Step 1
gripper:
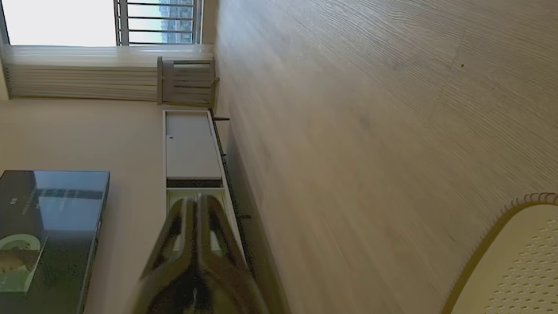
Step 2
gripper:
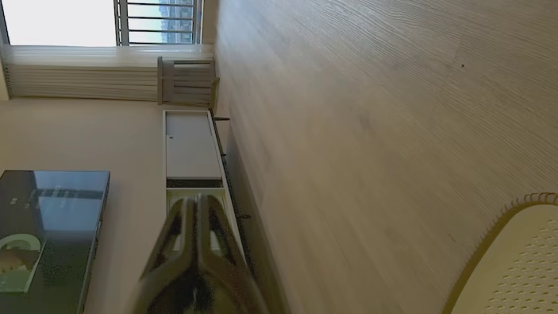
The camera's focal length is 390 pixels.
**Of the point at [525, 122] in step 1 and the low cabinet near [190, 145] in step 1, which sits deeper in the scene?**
the low cabinet near [190, 145] in step 1

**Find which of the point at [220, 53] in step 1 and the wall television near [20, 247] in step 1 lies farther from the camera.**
the point at [220, 53] in step 1

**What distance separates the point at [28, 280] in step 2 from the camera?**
172 centimeters

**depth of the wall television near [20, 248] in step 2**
187 centimeters

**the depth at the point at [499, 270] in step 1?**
48 centimeters

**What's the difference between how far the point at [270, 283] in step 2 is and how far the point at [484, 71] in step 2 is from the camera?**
132 centimeters

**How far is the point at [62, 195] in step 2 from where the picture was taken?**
228 centimeters

